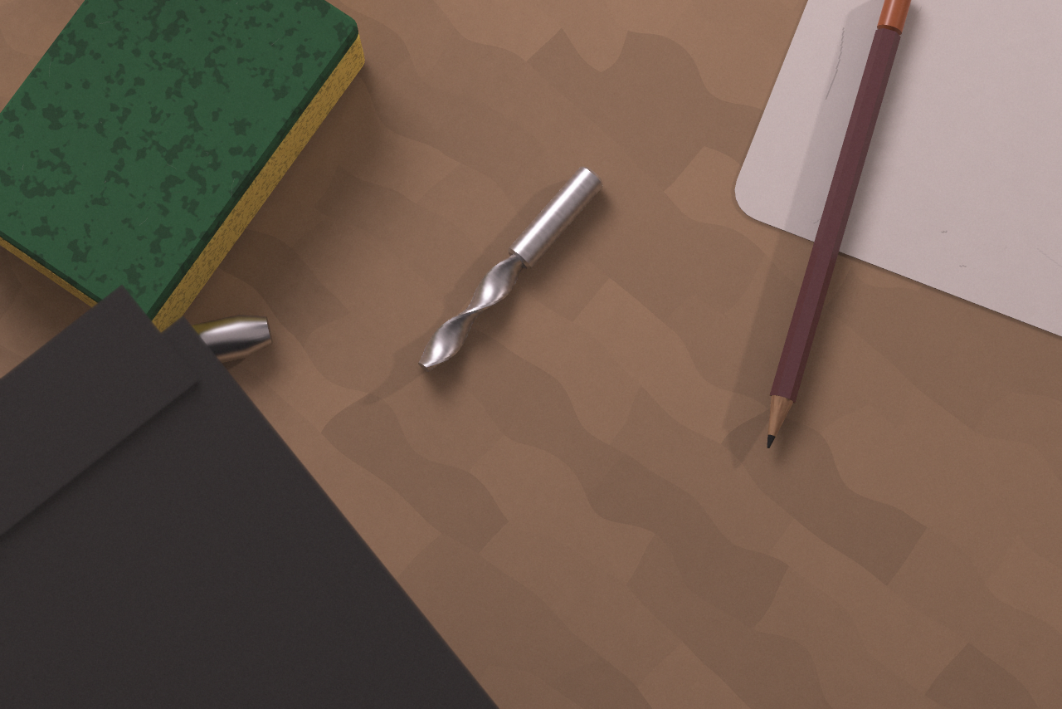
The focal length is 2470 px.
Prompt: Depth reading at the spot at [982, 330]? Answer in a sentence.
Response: The camera sees the spot at [982, 330] at a depth of 66.9 cm.

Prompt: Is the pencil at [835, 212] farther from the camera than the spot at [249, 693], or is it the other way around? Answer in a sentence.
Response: Given the pencil at [835, 212] and the spot at [249, 693], the farther one from the lens is the pencil at [835, 212].

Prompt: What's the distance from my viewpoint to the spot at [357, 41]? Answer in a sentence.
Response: The z-distance from the camera to the spot at [357, 41] is 66.4 cm.

